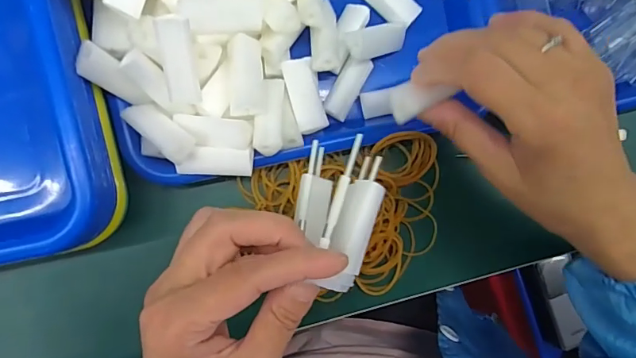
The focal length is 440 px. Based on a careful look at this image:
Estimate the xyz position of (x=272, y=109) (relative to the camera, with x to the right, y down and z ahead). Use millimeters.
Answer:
(-27, -41, 273)

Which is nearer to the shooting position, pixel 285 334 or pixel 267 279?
pixel 267 279

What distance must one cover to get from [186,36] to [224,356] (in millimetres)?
162

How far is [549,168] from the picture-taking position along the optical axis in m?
0.20

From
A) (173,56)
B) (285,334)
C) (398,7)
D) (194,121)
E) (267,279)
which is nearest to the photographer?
(267,279)

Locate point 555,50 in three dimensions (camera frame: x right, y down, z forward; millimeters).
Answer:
(117, -63, 216)

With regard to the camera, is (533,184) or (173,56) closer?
(533,184)

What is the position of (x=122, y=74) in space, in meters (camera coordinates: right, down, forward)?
(-0.108, -0.058, 0.258)

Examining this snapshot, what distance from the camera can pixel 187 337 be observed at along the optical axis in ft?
0.60

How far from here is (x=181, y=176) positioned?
27.9cm

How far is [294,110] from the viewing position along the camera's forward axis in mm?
280

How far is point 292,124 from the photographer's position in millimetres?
278

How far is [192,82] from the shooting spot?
0.827ft

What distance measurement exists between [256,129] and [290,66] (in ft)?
0.16

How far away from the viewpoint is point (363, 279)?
0.31m

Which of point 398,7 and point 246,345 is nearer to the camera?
point 246,345

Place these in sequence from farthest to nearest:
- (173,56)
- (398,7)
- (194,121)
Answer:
1. (398,7)
2. (194,121)
3. (173,56)

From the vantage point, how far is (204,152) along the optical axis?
0.885 ft

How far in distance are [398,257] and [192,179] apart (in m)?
0.15

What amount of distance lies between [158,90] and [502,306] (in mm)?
536

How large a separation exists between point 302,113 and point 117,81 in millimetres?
106

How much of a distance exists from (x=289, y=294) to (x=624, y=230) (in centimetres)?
17.3

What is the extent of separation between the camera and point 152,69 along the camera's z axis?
0.846ft
